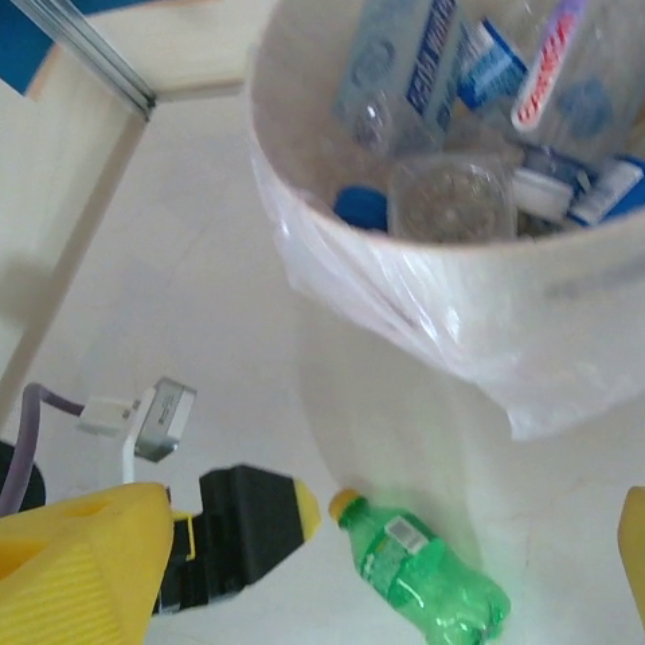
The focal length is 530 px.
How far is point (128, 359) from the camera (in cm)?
63.6
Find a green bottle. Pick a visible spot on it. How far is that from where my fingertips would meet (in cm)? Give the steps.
Where the fingertips would meet: pixel (396, 511), depth ~ 9.4 cm
Green bottle: pixel (458, 608), depth ~ 35.6 cm
Ahead = object depth - fingertip depth = 35.6 - 9.4 = 26.2 cm
Right of the fingertips ~ 4.6 cm
Down from the fingertips ~ 16.0 cm
Straight-line distance = sqrt(ahead**2 + right**2 + down**2) = sqrt(26.2**2 + 4.6**2 + 16.0**2) = 31.0 cm
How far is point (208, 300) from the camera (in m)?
0.625
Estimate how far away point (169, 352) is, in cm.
61.5
